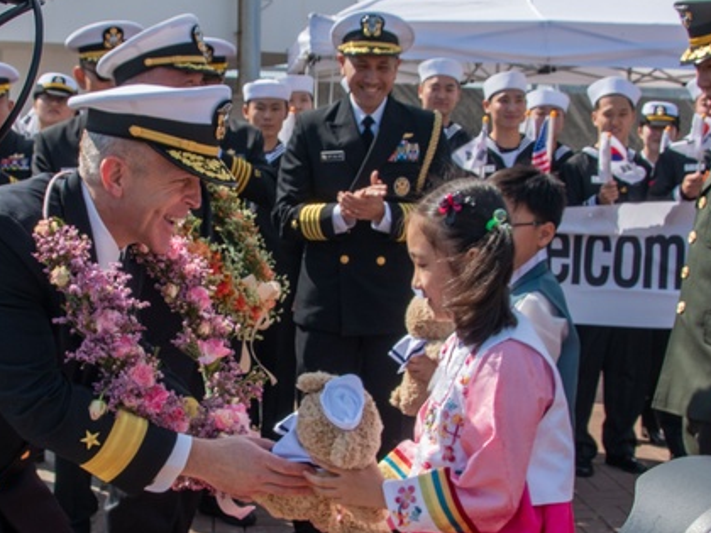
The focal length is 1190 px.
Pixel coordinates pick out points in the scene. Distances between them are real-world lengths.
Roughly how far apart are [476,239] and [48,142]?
3628 millimetres

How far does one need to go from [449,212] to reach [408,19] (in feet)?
20.3

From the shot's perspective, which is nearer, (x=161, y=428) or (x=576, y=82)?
(x=161, y=428)

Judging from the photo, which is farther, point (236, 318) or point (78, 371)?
point (236, 318)

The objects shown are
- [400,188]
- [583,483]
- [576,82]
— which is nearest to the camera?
[400,188]

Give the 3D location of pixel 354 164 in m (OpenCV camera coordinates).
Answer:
(-0.01, -0.53, 6.34)

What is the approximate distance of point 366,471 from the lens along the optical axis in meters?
3.20

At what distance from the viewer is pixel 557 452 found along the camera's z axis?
3.20 m

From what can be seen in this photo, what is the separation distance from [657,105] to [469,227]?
7.02 metres

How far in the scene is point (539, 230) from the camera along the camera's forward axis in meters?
4.15

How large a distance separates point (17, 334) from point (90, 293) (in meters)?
0.25

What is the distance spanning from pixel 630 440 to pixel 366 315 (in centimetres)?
290

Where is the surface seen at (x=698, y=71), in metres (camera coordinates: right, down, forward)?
(1.24, -0.71, 4.55)

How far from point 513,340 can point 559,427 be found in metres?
0.30

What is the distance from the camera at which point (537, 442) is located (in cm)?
318

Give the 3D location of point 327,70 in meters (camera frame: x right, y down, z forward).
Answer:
(-0.37, -2.49, 15.26)

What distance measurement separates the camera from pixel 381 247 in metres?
6.05

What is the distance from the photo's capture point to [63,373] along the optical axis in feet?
10.4

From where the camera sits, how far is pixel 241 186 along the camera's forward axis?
7.46m

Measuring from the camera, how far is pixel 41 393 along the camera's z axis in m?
2.96

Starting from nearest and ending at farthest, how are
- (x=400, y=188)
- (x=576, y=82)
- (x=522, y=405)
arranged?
1. (x=522, y=405)
2. (x=400, y=188)
3. (x=576, y=82)

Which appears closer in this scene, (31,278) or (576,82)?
(31,278)

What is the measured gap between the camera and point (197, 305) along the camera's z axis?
364cm
